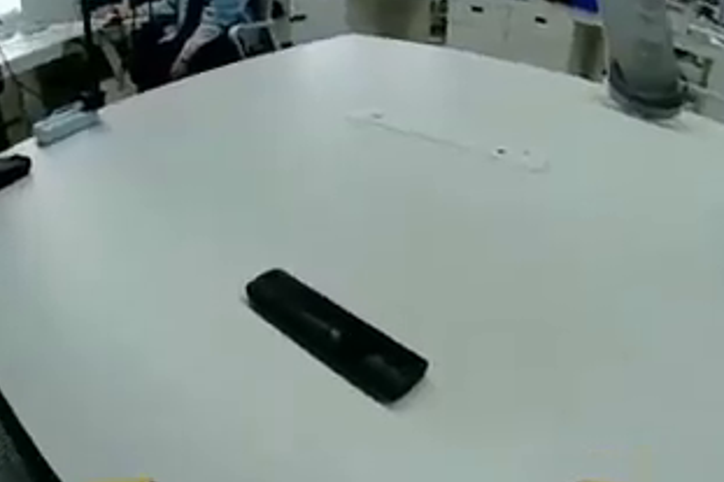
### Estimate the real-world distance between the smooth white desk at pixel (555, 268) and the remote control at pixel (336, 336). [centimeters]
20.8 cm.

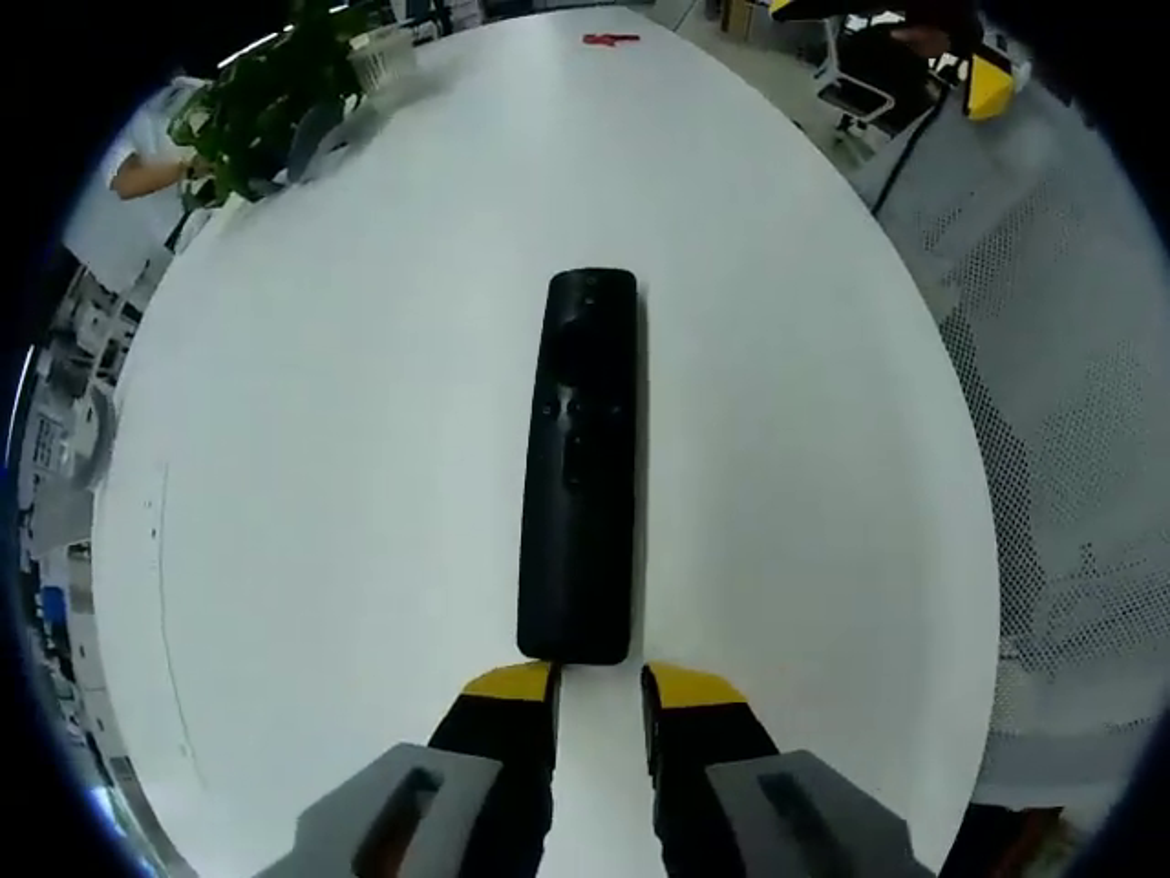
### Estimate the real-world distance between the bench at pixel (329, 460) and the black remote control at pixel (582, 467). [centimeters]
12.5 cm.

